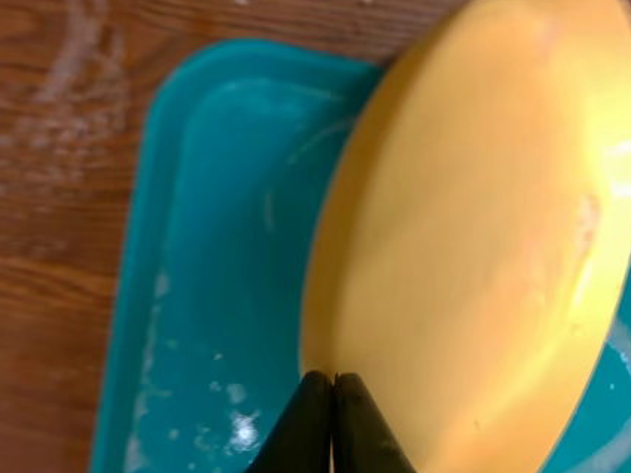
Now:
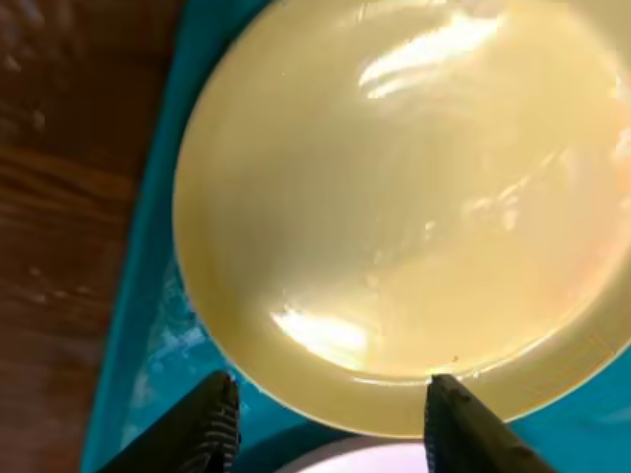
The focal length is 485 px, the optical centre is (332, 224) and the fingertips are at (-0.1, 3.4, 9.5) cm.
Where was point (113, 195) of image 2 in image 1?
[108, 293]
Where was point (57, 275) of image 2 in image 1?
[71, 357]
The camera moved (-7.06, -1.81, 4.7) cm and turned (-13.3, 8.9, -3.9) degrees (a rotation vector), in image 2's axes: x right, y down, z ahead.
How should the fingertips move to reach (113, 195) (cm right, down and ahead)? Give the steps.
In image 1: (108, 293)
Lens distortion: small
With the camera's turn undone = (108, 293) rotated by (13.3, -8.9, 3.9) degrees = (9, 161)
Parallax in x = 9 - 113 = -104 px
Pixels from centre = 9 - 332 = -323 px
Depth = (focal length * move right - pixels from centre * move ahead) / parallax = (485 * (-7.06) - (-323) * 4.7) / (-104) = (-3424.1 - (-1518.1)) / (-104) = -1906 / (-104) = 18.3 cm
Right of the camera = (x - centre x) * depth / focal length = (113 - 332) * 18.3 / 485 = -8.3 cm
Down from the camera = (y - centre y) * depth / focal length = (195 - 224) * 18.3 / 485 = -1.1 cm
From the fingertips = (right, down, depth) - fingertips = (-8.3, -1.1, 18.3) - (-0.1, 3.4, 9.5) = (-8.2, -4.5, 8.8) cm
If I closed now, would that point be between the fingertips? no
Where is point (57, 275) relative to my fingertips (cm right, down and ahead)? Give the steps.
In image 1: (71, 357)
Lens distortion: small
With the camera's turn undone = (71, 357) rotated by (13.3, -8.9, 3.9) degrees = (-30, 227)
Parallax in x = -30 - 57 = -87 px
Pixels from centre = -30 - 332 = -362 px
Depth = (focal length * move right - pixels from centre * move ahead) / parallax = (485 * (-7.06) - (-362) * 4.7) / (-87) = (-3424.1 - (-1701.4)) / (-87) = -1722.7 / (-87) = 19.8 cm
Right of the camera = (x - centre x) * depth / focal length = (57 - 332) * 19.8 / 485 = -11.2 cm
Down from the camera = (y - centre y) * depth / focal length = (275 - 224) * 19.8 / 485 = 2.1 cm
From the fingertips = (right, down, depth) - fingertips = (-11.2, 2.1, 19.8) - (-0.1, 3.4, 9.5) = (-11.1, -1.3, 10.3) cm
If I closed now, would that point be between the fingertips? no
